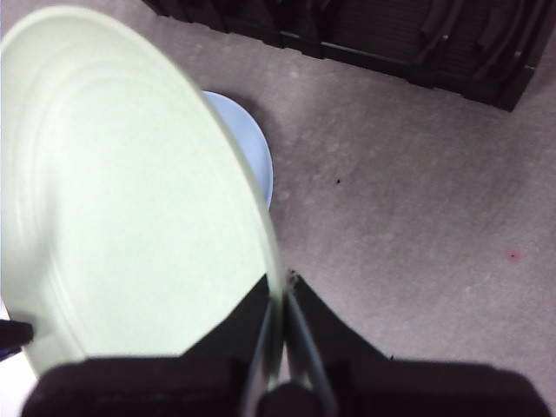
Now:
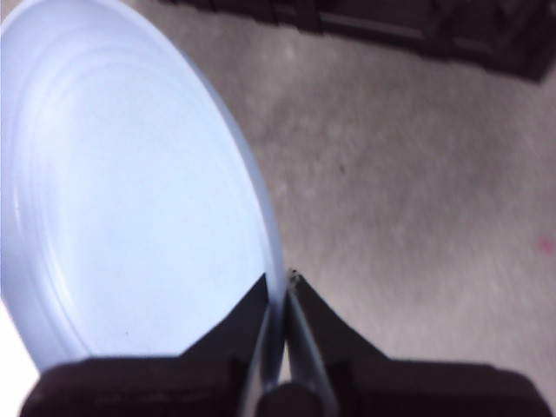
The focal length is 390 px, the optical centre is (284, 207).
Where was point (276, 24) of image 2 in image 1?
[282, 48]
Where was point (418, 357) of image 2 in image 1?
[399, 349]
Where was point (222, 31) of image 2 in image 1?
[233, 51]
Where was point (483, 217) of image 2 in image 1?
[460, 228]
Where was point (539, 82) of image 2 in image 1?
[510, 112]
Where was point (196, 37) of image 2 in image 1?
[209, 55]
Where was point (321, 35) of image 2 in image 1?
[323, 59]
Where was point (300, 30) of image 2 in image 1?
[303, 55]
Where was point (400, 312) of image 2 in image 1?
[385, 309]
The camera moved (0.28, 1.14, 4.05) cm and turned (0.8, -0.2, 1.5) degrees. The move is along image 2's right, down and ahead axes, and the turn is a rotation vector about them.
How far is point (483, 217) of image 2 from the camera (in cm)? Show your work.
In image 1: (460, 228)
Lens distortion: small
Corrected for the turn = (460, 228) rotated by (-0.8, 0.2, -1.5) degrees = (462, 229)
Shift in x = 462 − 483 = -21 px
Pixels from centre = 462 − 284 = 178 px
Depth = (focal length × move right − pixels from centre × move ahead) ÷ shift = (390 × 0.28 − 178 × 4.05) ÷ (-21) = (109.2 − 720.9) ÷ (-21) = -611.7 ÷ (-21) = 29.1 cm
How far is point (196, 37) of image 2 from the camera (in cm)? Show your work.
In image 1: (209, 55)
Lens distortion: small
Corrected for the turn = (209, 55) rotated by (-0.8, 0.2, -1.5) degrees = (207, 63)
Shift in y = 63 − 37 = 26 px
Pixels from centre = 63 − 207 = -144 px
Depth = (focal length × move down − pixels from centre × move ahead) ÷ shift = (390 × 1.14 − (-144) × 4.05) ÷ 26 = (444.6 − (-583.2)) ÷ 26 = 1027.8 ÷ 26 = 39.5 cm
